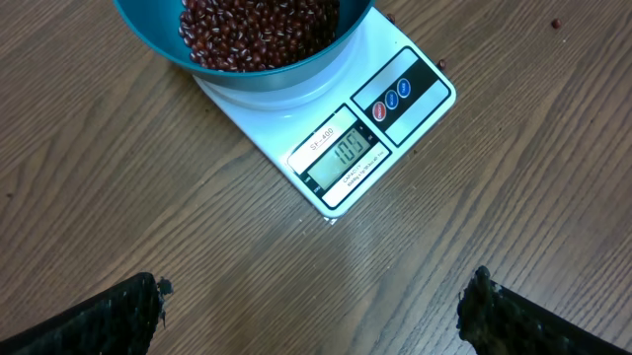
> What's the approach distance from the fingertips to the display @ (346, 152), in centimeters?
The display @ (346, 152) is 16.7 centimeters ahead.
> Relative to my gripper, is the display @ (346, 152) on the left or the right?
Right for the display @ (346, 152).
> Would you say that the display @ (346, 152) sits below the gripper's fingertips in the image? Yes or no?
No.
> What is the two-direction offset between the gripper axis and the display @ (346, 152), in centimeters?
Move 2.3 centimeters right and 2.1 centimeters down.
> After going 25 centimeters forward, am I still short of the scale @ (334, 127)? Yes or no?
No
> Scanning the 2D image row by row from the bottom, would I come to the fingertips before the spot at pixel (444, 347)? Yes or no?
No.
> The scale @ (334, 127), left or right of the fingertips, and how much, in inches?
That's 0.5 inches right.
